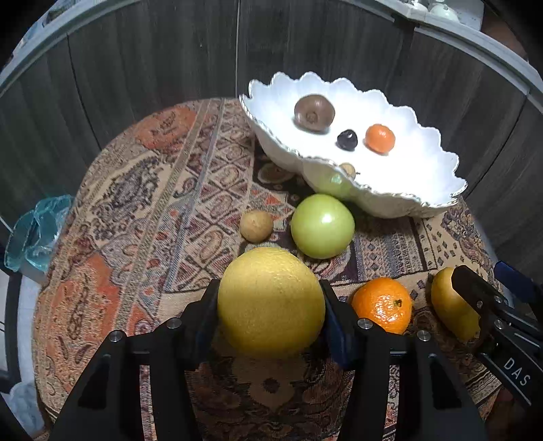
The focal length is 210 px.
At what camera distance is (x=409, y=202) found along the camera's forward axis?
0.122 meters

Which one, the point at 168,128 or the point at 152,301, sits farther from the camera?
the point at 168,128

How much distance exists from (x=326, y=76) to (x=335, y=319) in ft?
1.829

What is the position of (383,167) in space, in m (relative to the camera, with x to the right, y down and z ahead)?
(0.152, -0.083, 0.237)

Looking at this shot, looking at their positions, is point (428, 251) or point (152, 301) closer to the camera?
point (152, 301)

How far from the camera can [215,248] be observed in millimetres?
158

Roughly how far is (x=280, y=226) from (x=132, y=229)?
135 mm

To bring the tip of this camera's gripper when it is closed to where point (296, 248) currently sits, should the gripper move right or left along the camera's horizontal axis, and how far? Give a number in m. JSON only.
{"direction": "right", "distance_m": 0.023}

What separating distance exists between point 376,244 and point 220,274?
0.141m

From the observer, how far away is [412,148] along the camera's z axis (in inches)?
9.54

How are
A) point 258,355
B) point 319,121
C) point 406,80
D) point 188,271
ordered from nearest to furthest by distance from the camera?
point 258,355
point 188,271
point 319,121
point 406,80

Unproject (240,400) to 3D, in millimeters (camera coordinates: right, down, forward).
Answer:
(-18, 108, 99)

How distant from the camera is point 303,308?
0.083m

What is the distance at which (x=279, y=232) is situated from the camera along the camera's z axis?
0.175 metres

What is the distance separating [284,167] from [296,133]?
108 millimetres

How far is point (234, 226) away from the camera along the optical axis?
0.170 metres

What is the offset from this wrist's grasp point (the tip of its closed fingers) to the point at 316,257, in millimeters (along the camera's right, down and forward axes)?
(35, -15, 19)

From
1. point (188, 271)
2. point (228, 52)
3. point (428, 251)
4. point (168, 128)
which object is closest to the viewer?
point (188, 271)

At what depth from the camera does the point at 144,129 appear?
0.257 meters

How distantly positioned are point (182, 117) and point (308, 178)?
0.254 m

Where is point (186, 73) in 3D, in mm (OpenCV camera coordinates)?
(-185, -350, 341)

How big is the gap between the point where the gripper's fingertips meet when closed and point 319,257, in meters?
0.044

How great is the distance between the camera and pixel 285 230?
177 millimetres

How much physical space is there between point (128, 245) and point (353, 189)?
0.187m

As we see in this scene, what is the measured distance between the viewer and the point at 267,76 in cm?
39.5

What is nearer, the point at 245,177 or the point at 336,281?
the point at 336,281

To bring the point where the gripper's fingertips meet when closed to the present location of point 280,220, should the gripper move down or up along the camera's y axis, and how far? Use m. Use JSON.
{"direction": "up", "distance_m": 0.043}
